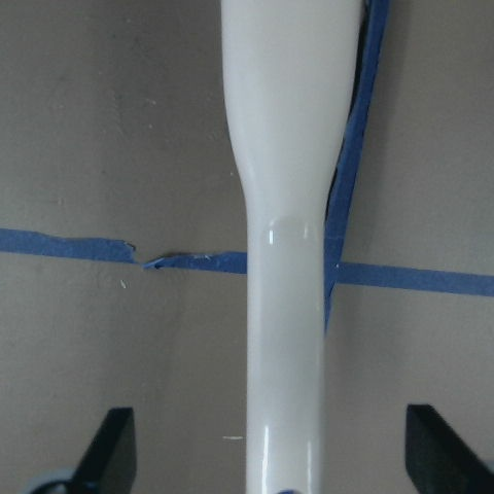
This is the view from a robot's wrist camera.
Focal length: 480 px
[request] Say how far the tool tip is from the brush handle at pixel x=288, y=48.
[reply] Around 11.7 centimeters.
